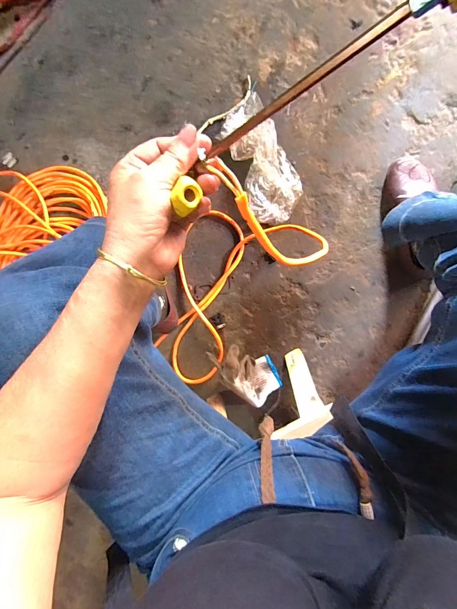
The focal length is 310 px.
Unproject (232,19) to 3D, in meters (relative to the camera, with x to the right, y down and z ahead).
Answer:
(0.008, -0.569, 0.615)

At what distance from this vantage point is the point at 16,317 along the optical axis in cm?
24.5

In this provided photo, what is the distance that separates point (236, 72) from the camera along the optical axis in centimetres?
64.0

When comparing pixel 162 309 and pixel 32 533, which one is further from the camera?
pixel 162 309

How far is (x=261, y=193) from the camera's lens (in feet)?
2.081

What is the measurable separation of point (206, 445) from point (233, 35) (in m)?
0.757

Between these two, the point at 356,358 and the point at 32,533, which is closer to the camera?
the point at 32,533

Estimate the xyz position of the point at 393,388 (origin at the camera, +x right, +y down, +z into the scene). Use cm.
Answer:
(18.2, 9.3, 34.0)

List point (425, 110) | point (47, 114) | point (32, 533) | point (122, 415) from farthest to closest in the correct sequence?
point (47, 114), point (425, 110), point (122, 415), point (32, 533)

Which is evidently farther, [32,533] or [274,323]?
[274,323]

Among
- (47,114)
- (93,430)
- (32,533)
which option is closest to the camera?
(32,533)

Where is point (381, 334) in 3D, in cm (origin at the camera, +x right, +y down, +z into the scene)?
(32.9, 6.4, 66.4)

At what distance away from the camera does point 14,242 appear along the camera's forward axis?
2.324 ft

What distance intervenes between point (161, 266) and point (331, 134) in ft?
1.853

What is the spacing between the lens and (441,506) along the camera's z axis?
0.290m

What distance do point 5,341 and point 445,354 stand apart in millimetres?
388

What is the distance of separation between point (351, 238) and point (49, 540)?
2.156 feet

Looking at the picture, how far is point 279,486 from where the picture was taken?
299 millimetres

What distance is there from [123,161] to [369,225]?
0.550 m

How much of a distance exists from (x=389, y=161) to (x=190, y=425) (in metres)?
0.624

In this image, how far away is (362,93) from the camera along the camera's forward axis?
0.611 metres

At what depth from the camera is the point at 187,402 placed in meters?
0.374

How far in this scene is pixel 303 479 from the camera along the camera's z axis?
300 mm
